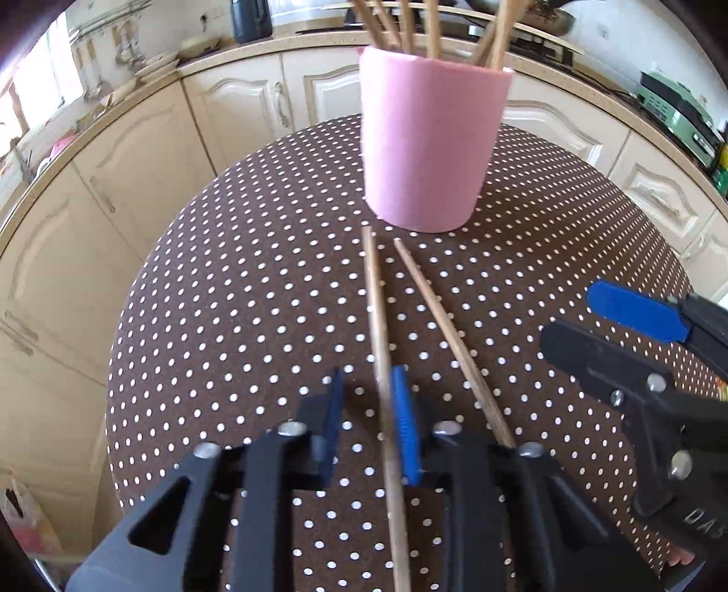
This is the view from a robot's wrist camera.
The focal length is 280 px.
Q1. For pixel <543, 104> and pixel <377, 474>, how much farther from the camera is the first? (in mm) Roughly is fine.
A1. 267 mm farther.

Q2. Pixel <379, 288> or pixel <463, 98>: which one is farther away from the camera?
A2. That would be pixel <379, 288>.

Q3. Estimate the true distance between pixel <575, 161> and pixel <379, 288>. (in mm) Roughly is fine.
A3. Just about 334 mm.

